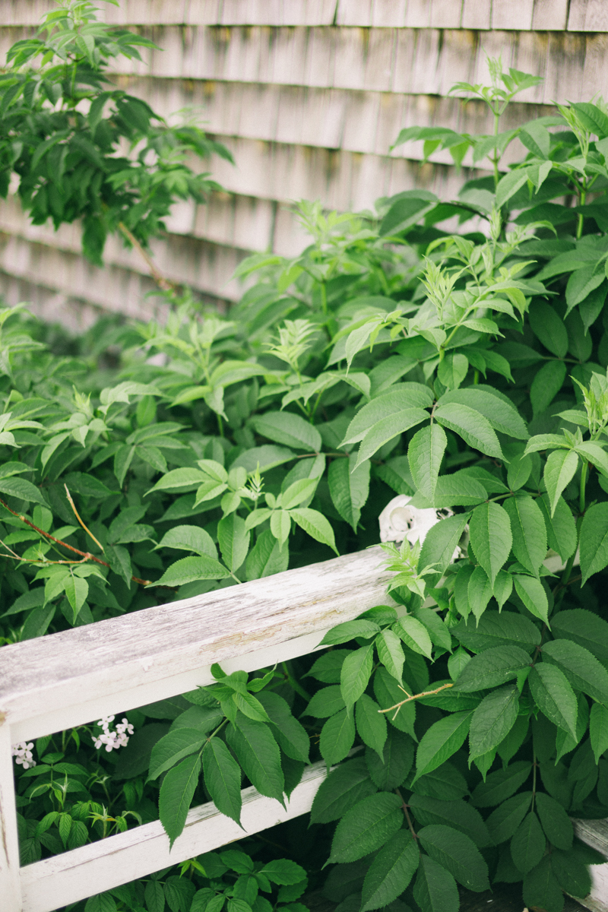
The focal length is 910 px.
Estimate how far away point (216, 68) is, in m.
1.923
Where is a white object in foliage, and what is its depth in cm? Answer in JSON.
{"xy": [410, 523], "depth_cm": 102.4}
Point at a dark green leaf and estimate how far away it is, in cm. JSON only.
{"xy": [223, 778], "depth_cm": 86.2}
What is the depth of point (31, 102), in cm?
137.6
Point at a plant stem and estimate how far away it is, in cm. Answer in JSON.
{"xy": [147, 259], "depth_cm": 176.9}
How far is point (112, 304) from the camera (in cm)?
264.2
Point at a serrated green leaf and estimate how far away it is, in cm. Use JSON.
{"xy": [257, 755], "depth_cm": 87.7}
